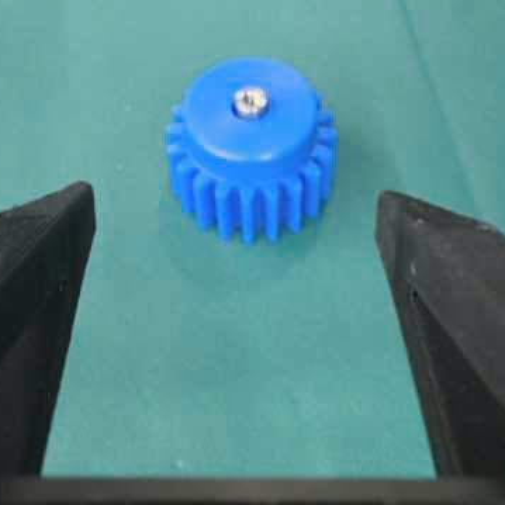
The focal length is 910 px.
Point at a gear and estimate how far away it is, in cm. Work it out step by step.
Pixel: (251, 135)
Edge pixels: (251, 59), (251, 241)
Apparent span = 241 - 59 = 182 px
Physical span ≈ 6.8 cm
Distance from the camera = focal length × physical span / apparent span = 910 × 6.8 / 182 = 34.0 cm
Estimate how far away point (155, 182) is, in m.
0.367
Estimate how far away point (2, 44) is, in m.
0.413
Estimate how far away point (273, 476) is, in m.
0.299
